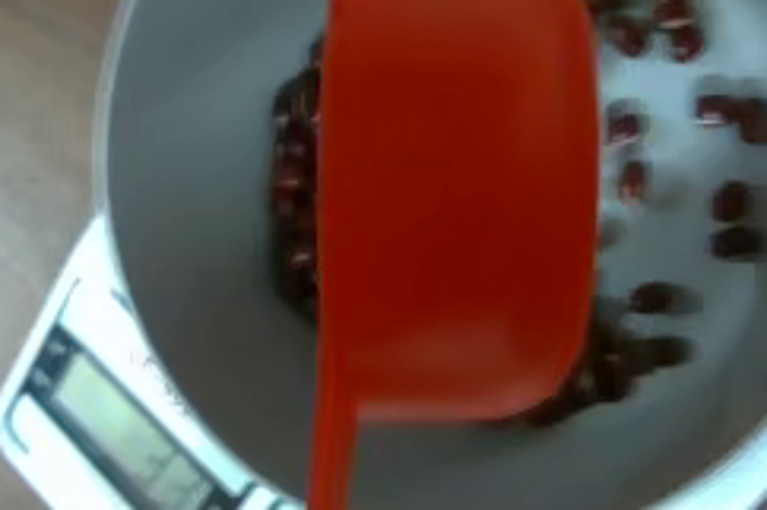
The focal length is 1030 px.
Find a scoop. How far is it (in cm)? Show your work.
Pixel: (457, 52)
Opposite edges: (320, 271), (589, 281)
Size in pixels = √((589 - 320)² + (281 - 271)²) = 269 px
Physical size ≈ 2.6 cm
Depth = focal length · physical size / size in pixels = 1030 · 2.6 / 269 = 10.0 cm
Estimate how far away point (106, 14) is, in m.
0.280
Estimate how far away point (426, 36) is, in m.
0.098
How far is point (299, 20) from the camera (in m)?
0.195
